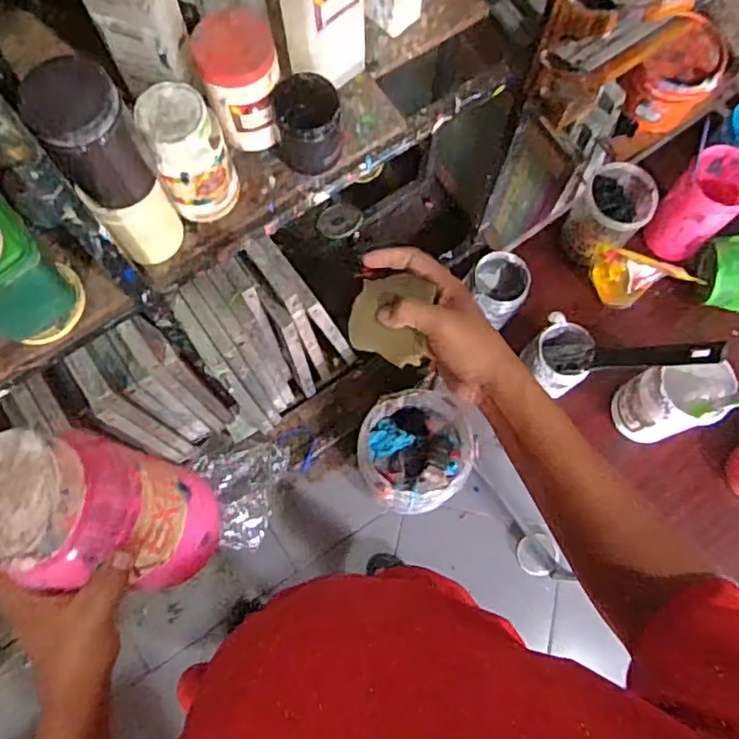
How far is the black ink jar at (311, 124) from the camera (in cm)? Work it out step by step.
Edges: (302, 72), (316, 175)
True size ≈ 14.2 cm
Size in pixels = sqrt((316 - 302)^2 + (175 - 72)^2) = 104 px
Focal length ≈ 620 px
Depth = focal length * true size / size in pixels = 620 * 14.2 / 104 = 84.7 cm
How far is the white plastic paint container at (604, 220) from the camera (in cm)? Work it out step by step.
Edges: (643, 169), (573, 262)
True size ≈ 16.8 cm
Size in pixels = sqrt((643 - 573)^2 + (262 - 169)^2) = 116 px
Depth = focal length * true size / size in pixels = 620 * 16.8 / 116 = 89.8 cm
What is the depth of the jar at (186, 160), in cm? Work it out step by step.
Edges: (157, 83), (220, 218)
True size ≈ 18.9 cm
Size in pixels = sqrt((220 - 157)^2 + (218 - 83)^2) = 149 px
Depth = focal length * true size / size in pixels = 620 * 18.9 / 149 = 78.6 cm
